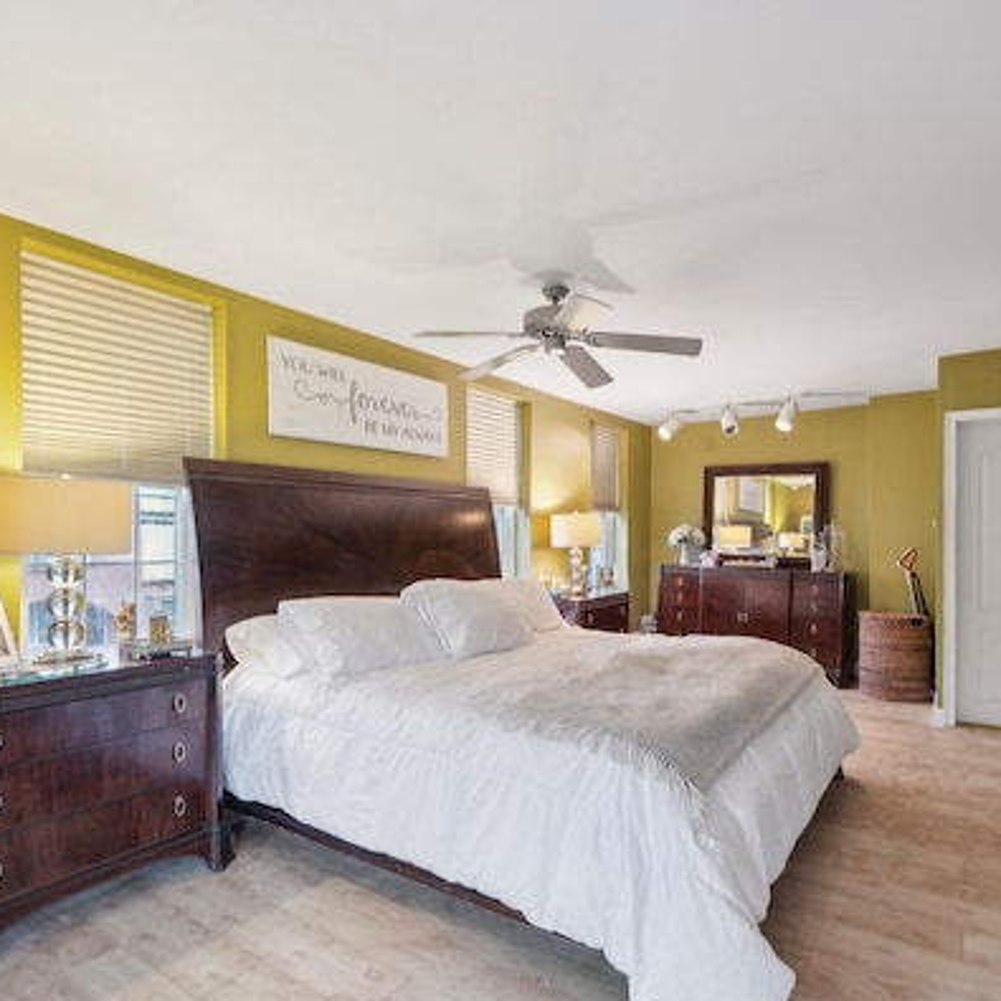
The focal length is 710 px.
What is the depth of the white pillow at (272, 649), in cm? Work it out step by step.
Opposite edges: (226, 630), (308, 668)
Actual size ≈ 40.5 cm
Size in the image = √((308 − 226)² + (668 − 630)²) = 90 px
Distance = focal length × actual size ÷ size in the image = 710 × 40.5 ÷ 90 = 319.5 cm
